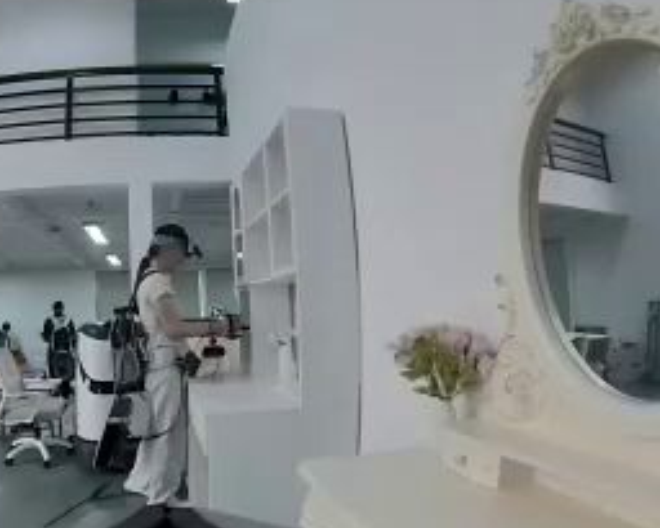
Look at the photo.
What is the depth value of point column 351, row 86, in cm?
Roughly 152.3 centimeters.
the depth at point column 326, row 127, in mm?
It's 1576 millimeters away.
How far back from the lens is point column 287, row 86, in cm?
Roughly 212.8 centimeters from the viewpoint.
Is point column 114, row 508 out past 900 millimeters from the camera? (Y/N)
Y
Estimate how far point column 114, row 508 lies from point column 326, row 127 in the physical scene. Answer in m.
About 2.127 meters.
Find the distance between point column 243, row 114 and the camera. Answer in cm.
Estimated at 297.3 centimeters.
